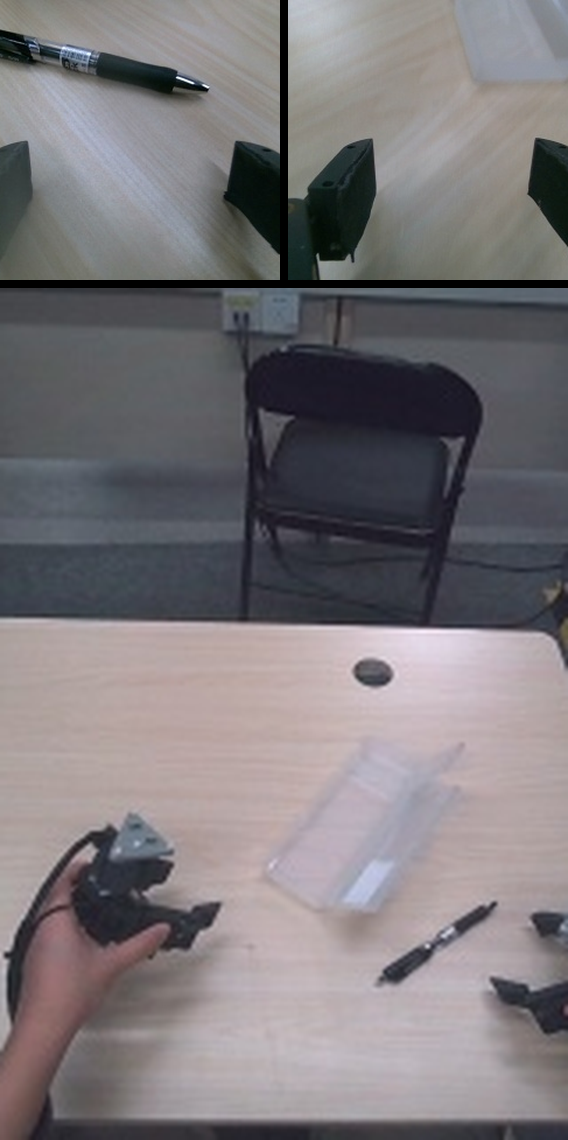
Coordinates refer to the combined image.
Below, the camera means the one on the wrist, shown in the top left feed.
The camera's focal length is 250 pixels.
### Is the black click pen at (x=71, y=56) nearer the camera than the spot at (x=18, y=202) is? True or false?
false

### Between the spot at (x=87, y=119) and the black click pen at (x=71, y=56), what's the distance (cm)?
3.5

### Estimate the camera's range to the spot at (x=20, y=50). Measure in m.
0.128

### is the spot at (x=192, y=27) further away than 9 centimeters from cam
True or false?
true

